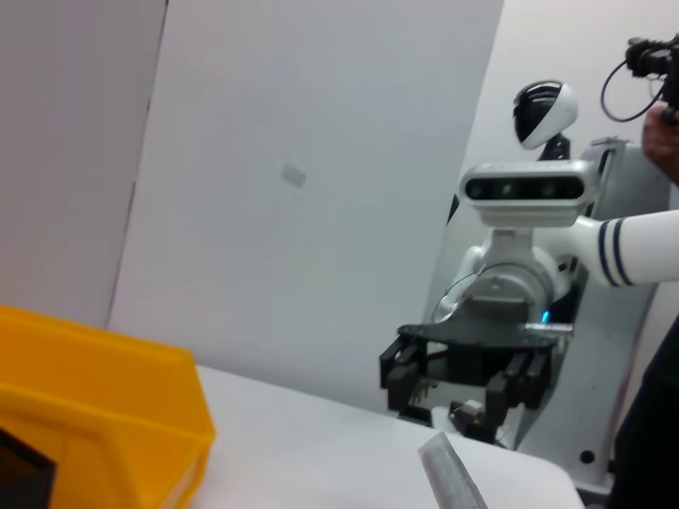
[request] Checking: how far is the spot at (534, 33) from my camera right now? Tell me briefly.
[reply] Approximately 250.5 centimetres.
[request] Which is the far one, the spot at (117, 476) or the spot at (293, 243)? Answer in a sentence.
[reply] The spot at (293, 243) is further.
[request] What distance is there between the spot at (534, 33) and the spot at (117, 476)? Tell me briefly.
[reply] ~251.4 centimetres
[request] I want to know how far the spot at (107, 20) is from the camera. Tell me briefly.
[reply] Roughly 68.0 centimetres.
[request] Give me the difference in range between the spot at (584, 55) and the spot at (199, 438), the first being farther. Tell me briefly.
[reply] Close to 200.4 centimetres.
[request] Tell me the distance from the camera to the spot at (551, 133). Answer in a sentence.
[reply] I'd say 202.2 centimetres.
